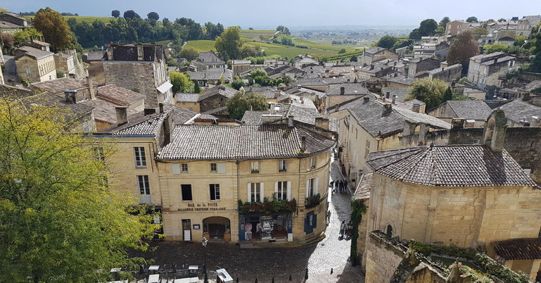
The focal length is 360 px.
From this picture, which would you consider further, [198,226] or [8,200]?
[198,226]

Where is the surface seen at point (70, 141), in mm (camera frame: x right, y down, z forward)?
(-10828, 19, 19391)

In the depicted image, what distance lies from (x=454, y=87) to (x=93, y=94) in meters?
66.6

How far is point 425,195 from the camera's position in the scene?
849 inches

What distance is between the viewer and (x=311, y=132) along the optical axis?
3378cm

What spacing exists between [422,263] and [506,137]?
21.5m

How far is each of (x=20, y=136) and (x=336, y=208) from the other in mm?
29756

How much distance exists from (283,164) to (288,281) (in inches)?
367

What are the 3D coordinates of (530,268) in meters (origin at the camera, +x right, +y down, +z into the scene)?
(15.81, 7.71, 21.73)

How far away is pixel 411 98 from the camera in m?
65.7

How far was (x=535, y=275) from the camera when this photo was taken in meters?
21.9

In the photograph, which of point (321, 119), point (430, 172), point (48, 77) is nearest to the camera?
point (430, 172)

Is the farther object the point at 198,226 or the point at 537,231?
the point at 198,226

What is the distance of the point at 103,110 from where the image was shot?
1646 inches

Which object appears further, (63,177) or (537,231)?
(537,231)

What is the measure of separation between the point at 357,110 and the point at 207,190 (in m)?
25.4

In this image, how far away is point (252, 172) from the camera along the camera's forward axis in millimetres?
30250

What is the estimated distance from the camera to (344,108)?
58.4 m

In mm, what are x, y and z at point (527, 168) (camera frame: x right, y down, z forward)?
(23369, 2465, 32562)

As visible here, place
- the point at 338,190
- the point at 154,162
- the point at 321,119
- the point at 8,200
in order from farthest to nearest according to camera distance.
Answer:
the point at 338,190, the point at 321,119, the point at 154,162, the point at 8,200

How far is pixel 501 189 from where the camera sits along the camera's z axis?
69.7 ft

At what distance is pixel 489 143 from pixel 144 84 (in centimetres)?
5565

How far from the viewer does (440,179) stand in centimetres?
2114
